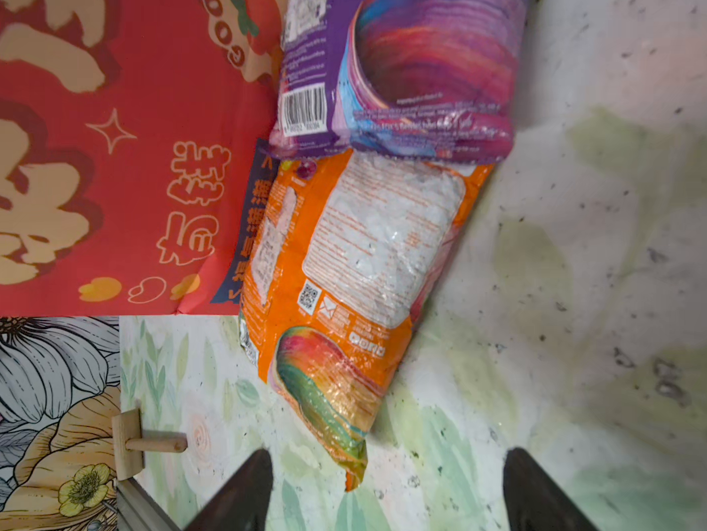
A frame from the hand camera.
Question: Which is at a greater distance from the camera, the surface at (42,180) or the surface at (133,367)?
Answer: Depth comparison of the surface at (42,180) and the surface at (133,367): the farther is the surface at (133,367).

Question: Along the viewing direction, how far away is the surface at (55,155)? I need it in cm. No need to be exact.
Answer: Seen from the camera, the surface at (55,155) lies at a depth of 13cm.

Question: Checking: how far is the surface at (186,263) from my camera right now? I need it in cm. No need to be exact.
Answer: The depth of the surface at (186,263) is 19cm.

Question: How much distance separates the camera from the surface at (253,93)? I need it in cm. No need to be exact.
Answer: The distance between the lens and the surface at (253,93) is 18cm.

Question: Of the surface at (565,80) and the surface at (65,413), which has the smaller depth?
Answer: Looking at the surface at (565,80) and the surface at (65,413), what sits nearer the lens is the surface at (565,80).

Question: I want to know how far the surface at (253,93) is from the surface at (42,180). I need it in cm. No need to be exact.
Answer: Measured in 3D, the distance from the surface at (253,93) to the surface at (42,180) is 9cm.

